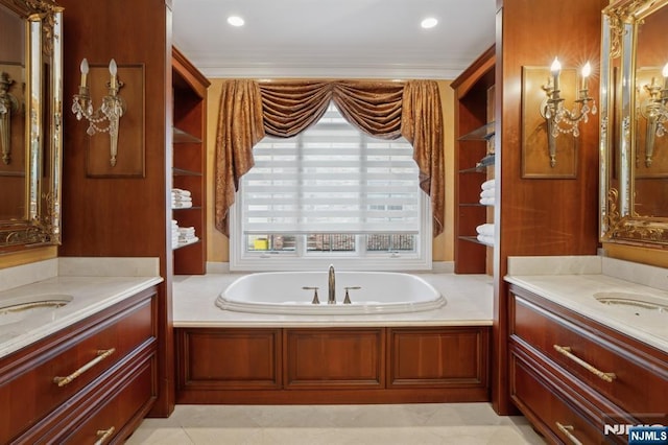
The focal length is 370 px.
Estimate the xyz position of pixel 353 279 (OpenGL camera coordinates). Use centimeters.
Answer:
(17, -51, -329)

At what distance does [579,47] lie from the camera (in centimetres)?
200

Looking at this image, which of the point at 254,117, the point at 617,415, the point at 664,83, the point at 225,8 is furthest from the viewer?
the point at 254,117

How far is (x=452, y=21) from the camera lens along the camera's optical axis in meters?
2.71

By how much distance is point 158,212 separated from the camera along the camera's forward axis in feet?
6.61

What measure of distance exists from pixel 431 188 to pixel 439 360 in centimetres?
162

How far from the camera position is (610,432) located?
1274 millimetres

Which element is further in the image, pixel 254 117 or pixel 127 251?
pixel 254 117

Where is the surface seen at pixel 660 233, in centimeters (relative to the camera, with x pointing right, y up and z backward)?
(145, -5, -165)

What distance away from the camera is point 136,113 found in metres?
1.99

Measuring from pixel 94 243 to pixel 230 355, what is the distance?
96 cm

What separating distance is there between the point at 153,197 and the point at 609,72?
245 cm

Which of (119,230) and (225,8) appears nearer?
(119,230)

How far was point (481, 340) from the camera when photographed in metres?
2.16

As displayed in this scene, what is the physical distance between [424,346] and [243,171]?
208 centimetres

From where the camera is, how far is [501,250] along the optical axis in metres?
2.02

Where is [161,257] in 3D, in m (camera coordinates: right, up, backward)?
(-0.95, -0.19, -2.04)

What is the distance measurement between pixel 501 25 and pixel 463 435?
2.15 m

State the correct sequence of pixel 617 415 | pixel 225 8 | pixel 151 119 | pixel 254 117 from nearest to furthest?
1. pixel 617 415
2. pixel 151 119
3. pixel 225 8
4. pixel 254 117

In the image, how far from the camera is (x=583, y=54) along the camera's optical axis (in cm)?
199

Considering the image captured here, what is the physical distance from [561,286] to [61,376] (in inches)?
82.7

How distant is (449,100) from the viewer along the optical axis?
339cm

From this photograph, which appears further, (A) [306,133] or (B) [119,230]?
(A) [306,133]
